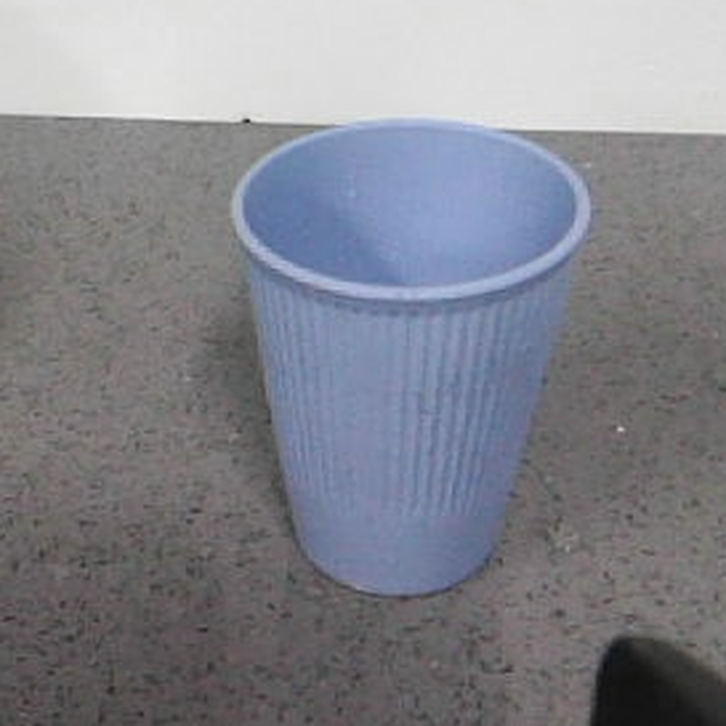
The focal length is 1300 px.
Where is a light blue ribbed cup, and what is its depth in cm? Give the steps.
Location: (410, 243)
Opposite edges: (315, 563), (435, 122)
Size in pixels = √((435 - 315)² + (563 - 122)²) = 457 px
Actual size ≈ 12.0 cm
Distance from the camera = focal length × actual size / size in pixels = 1300 × 12.0 / 457 = 34.1 cm
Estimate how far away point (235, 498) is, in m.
0.385
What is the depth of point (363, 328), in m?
0.278
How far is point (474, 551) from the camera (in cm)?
34.3
